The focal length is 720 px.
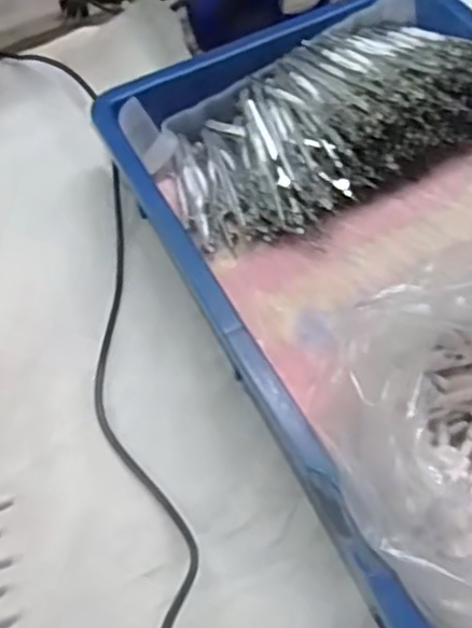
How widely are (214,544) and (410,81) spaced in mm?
329

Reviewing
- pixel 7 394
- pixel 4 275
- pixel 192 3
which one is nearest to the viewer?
pixel 7 394

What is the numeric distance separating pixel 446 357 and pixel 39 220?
1.027 feet

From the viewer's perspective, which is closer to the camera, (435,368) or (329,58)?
(435,368)

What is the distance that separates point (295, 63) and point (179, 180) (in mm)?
125

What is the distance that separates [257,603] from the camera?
0.405m

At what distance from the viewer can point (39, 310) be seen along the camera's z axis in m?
0.504

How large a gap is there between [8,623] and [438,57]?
1.489 ft

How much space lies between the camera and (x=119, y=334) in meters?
0.492

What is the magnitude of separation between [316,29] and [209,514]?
36.5 centimetres

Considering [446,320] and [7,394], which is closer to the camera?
[446,320]

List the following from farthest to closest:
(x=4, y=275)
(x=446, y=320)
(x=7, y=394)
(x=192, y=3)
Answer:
(x=192, y=3), (x=4, y=275), (x=7, y=394), (x=446, y=320)

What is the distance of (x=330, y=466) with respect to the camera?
1.189 ft

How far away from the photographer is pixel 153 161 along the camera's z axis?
1.792 feet

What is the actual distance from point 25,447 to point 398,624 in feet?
0.792

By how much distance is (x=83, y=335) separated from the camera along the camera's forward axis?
493mm

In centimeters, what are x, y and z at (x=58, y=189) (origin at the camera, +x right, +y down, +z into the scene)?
(-14.1, -10.0, 56.2)

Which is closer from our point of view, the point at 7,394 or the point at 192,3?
the point at 7,394

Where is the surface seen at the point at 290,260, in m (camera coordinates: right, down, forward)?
(0.038, -0.039, 0.516)

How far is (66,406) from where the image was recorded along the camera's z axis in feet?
1.537

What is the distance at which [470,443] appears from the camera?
1.436 feet

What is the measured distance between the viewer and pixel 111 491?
1.445ft

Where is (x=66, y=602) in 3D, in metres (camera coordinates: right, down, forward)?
(-0.095, 0.159, 0.413)
